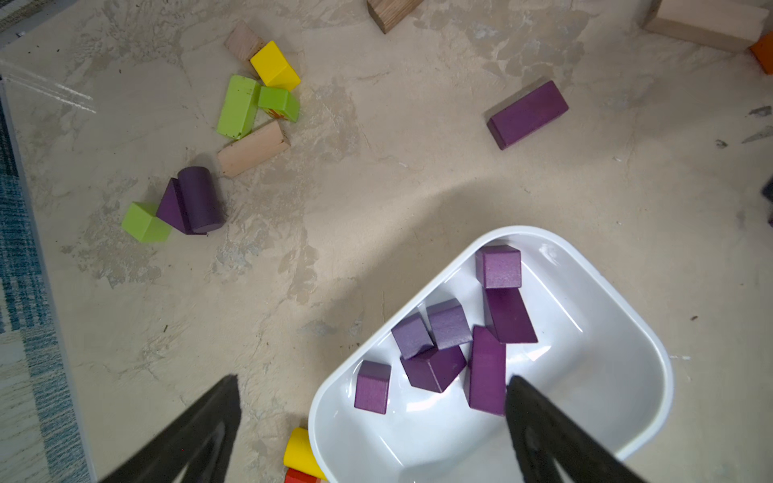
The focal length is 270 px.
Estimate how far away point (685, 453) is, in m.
0.232
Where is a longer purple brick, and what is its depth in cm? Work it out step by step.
Pixel: (484, 381)
Opposite edges: (468, 369), (505, 371)
Size in the image = √((505 − 468)² + (371 − 369)²) = 37 px
Actual size ≈ 3.1 cm
Distance = focal length × actual size ÷ size in the image = 270 × 3.1 ÷ 37 = 22.6 cm
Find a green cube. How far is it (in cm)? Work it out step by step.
Pixel: (240, 106)
Opposite edges: (224, 103), (256, 112)
Size in the image = √((256 − 224)² + (112 − 103)²) = 33 px
Actual size ≈ 3.3 cm
Distance = focal length × actual size ÷ size in the image = 270 × 3.3 ÷ 33 = 27.0 cm
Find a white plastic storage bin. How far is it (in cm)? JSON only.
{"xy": [597, 363], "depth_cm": 22.9}
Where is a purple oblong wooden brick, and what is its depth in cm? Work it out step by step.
Pixel: (540, 106)
Opposite edges: (518, 100), (535, 130)
Size in the image = √((535 − 518)² + (130 − 100)²) = 34 px
Actual size ≈ 2.9 cm
Distance = focal length × actual size ÷ size in the image = 270 × 2.9 ÷ 34 = 23.0 cm
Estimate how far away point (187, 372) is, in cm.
30.4
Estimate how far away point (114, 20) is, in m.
0.324
